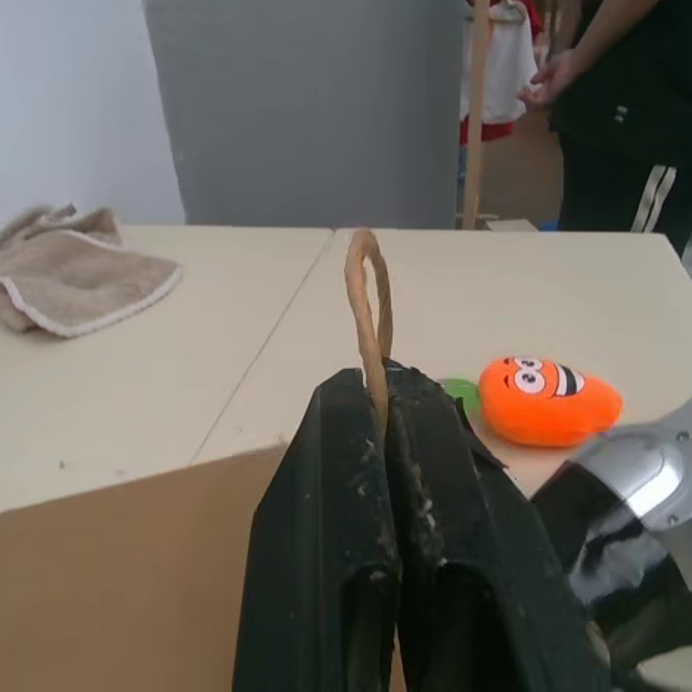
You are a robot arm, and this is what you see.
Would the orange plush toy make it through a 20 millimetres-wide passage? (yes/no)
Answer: no
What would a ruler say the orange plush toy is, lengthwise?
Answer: roughly 93 millimetres
